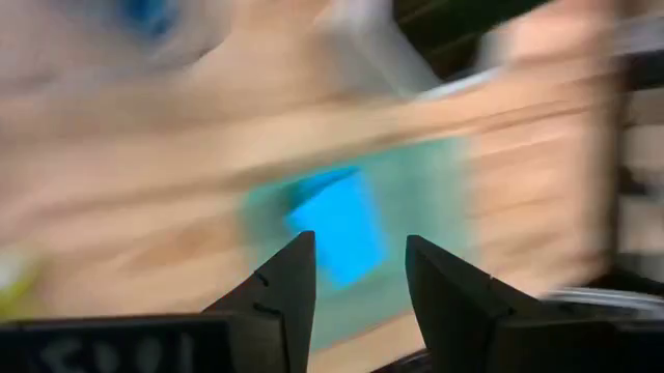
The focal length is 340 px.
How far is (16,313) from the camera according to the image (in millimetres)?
307

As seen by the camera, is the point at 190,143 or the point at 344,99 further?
the point at 344,99

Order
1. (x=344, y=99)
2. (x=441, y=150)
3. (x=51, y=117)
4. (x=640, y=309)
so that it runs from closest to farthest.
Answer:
(x=51, y=117), (x=344, y=99), (x=441, y=150), (x=640, y=309)

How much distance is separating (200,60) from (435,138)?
11.73 inches

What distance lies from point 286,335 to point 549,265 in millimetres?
662

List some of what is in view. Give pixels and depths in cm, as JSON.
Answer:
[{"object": "light-blue sponge", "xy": [340, 224], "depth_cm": 35.2}]

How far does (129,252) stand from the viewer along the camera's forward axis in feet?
1.095

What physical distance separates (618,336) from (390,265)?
1.422 ft

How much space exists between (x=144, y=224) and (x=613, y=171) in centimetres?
73.3

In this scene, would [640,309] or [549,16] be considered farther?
[640,309]

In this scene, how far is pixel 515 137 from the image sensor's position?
1.655 feet

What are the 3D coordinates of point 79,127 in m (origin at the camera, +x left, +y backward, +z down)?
(0.230, -0.299, -0.056)

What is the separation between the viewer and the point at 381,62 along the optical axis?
271 mm

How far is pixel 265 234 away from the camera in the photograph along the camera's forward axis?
0.384 meters

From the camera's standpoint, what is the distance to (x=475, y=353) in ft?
0.213

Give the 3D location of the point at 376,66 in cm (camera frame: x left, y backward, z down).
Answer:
(-3.4, -27.7, -10.2)

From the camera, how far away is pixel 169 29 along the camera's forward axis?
0.313 meters

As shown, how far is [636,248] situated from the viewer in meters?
0.620
